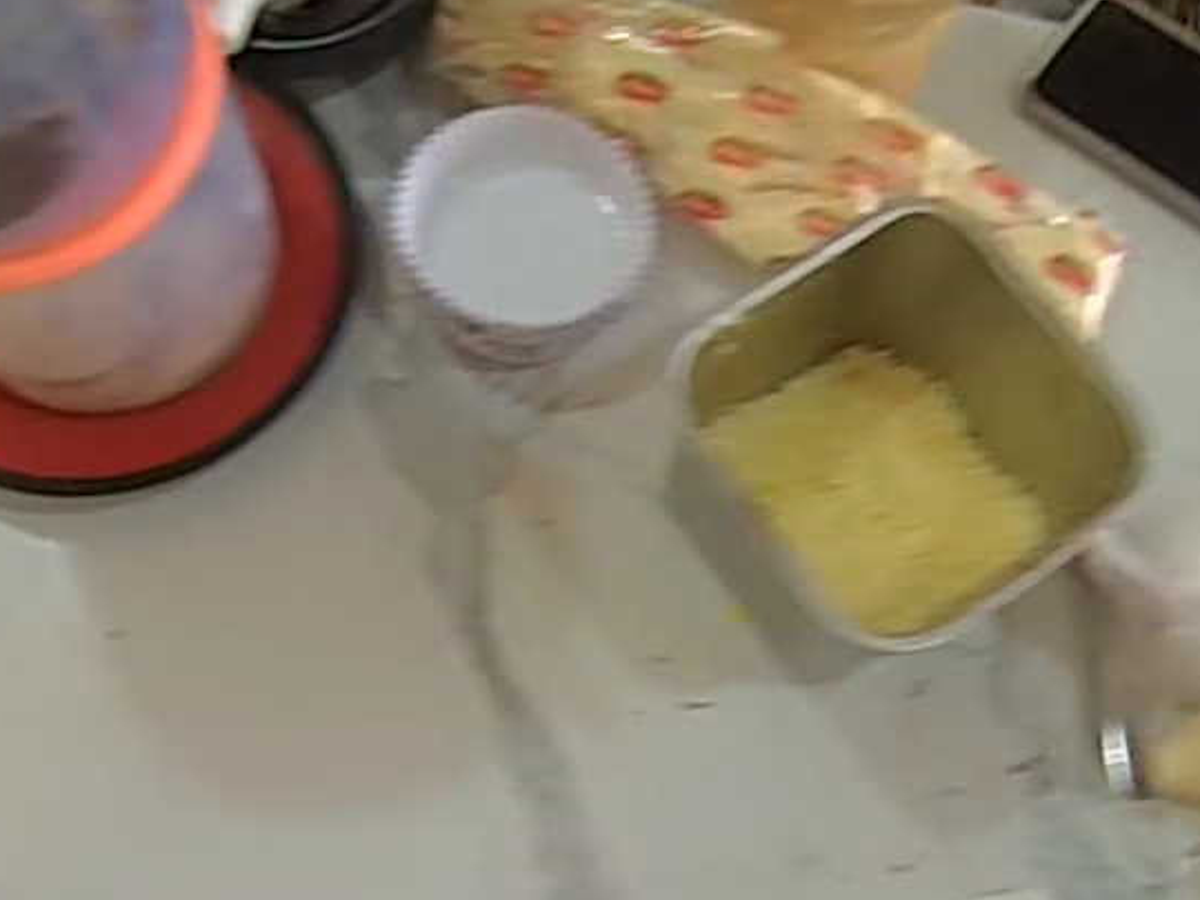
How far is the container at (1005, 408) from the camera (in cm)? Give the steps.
Edge pixels: (725, 580), (1068, 324)
Actual size ~ 16.2 cm
Size in pixels = sqrt((1068 - 725)**2 + (580 - 324)**2) = 428 px
Focal length ~ 1320 px
Distance from the camera = focal length * actual size / size in pixels = 1320 * 16.2 / 428 = 50.0 cm
